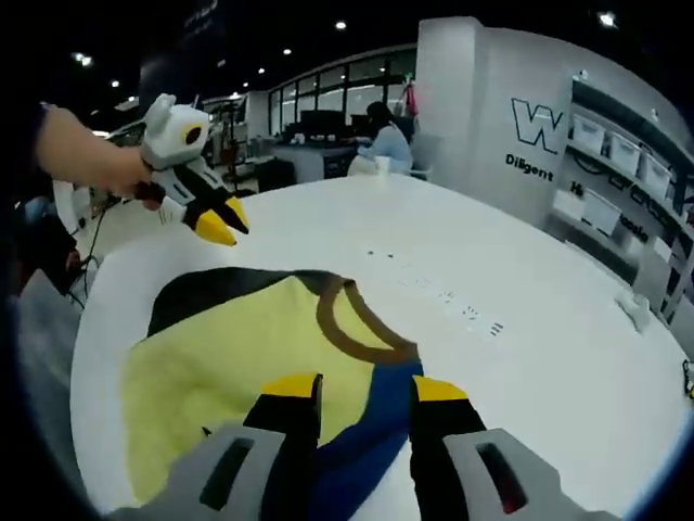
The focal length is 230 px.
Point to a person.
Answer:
[385,141]

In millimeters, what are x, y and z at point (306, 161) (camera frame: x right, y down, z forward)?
(-551, -1135, 2138)

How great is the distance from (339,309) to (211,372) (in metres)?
0.16

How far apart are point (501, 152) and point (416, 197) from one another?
1943 mm

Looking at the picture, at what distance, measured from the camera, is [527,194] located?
176.4cm

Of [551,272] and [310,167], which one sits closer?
[551,272]

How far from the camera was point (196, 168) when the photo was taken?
20.7 centimetres

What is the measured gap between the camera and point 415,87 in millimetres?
1898

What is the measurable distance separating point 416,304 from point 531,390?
18.7 centimetres

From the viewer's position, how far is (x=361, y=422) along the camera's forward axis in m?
0.16

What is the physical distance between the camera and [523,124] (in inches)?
57.93

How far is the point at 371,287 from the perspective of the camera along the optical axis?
31.3 centimetres

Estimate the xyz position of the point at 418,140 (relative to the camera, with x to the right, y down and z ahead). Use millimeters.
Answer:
(638, -1427, 2166)

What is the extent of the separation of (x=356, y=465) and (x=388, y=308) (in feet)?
0.61

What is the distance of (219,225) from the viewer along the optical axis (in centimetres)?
20.2

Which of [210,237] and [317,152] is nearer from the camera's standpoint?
[210,237]

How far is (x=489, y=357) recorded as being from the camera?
0.22 m

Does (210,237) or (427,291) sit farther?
(427,291)
